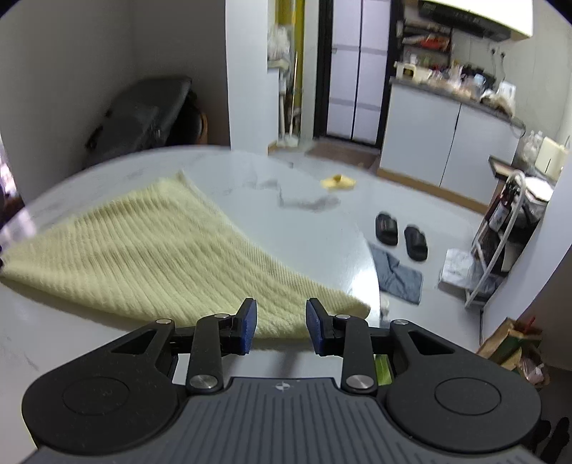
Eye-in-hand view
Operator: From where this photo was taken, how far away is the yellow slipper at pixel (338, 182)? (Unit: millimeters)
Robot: 1761 millimeters
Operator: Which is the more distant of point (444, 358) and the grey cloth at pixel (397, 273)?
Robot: the grey cloth at pixel (397, 273)
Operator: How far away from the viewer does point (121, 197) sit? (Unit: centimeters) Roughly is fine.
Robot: 31 centimeters
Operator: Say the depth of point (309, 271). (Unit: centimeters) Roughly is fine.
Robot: 22 centimeters
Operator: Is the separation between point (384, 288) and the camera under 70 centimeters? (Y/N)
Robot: N
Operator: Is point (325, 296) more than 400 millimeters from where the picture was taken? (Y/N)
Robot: N
